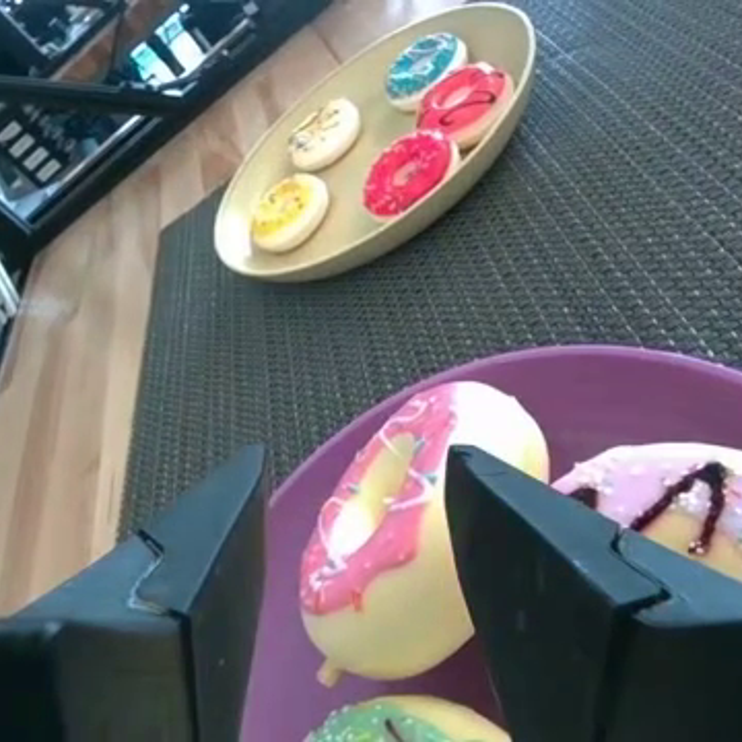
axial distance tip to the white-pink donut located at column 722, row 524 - 19 mm
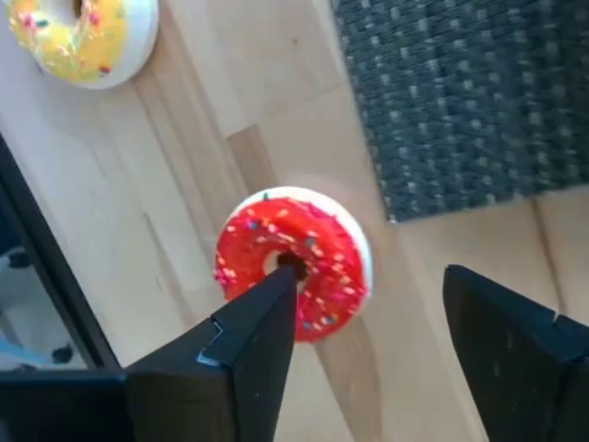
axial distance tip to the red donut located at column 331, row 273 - 15 mm
